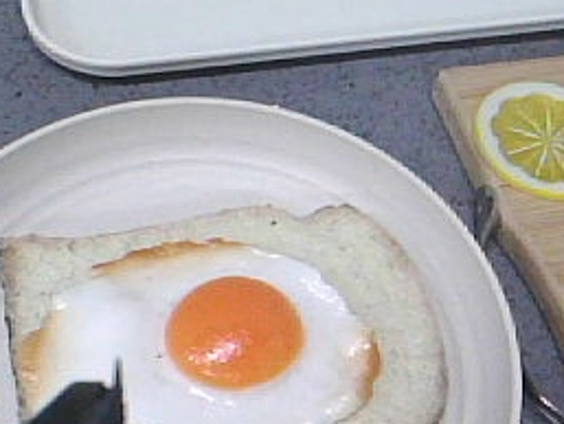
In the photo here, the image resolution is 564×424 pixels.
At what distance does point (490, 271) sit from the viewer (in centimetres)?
36.0

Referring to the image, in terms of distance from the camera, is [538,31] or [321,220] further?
[538,31]

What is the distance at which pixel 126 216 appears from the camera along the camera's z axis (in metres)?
0.384

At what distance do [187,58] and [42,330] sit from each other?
14.3 cm

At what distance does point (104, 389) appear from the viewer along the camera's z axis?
110mm

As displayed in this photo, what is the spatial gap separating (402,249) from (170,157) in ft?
0.303

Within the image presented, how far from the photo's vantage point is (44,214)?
37.6 cm

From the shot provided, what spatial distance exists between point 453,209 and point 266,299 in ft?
0.337

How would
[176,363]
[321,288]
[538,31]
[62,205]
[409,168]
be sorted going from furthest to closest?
[538,31] > [409,168] > [62,205] > [321,288] > [176,363]

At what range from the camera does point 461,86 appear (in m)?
0.433

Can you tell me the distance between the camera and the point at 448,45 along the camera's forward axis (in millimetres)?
470

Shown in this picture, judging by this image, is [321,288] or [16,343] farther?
[321,288]

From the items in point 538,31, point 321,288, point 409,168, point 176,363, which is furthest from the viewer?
point 538,31

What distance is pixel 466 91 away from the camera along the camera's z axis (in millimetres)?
431

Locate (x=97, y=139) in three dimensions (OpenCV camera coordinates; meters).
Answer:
(-0.065, -0.026, 0.386)

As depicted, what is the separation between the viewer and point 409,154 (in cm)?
42.7

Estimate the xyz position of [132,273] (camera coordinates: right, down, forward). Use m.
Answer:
(-0.047, 0.019, 0.346)

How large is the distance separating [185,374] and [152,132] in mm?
104

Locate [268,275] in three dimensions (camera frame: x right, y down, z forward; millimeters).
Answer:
(-4, 21, 351)

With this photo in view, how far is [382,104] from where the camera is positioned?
0.443m

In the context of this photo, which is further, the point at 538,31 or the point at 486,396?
the point at 538,31

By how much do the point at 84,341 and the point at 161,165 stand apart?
90mm
